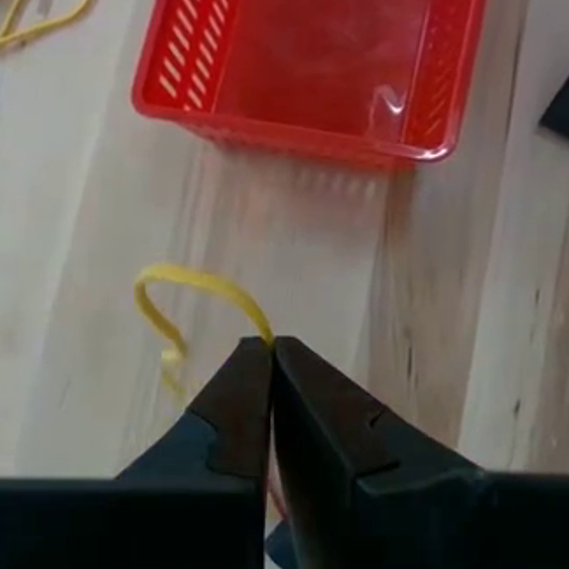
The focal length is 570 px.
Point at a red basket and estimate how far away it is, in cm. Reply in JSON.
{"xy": [315, 43], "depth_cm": 25.4}
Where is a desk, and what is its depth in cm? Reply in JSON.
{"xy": [7, 246], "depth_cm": 26.8}
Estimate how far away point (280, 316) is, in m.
0.239
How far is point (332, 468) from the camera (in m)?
0.066
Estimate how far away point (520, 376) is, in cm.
21.8
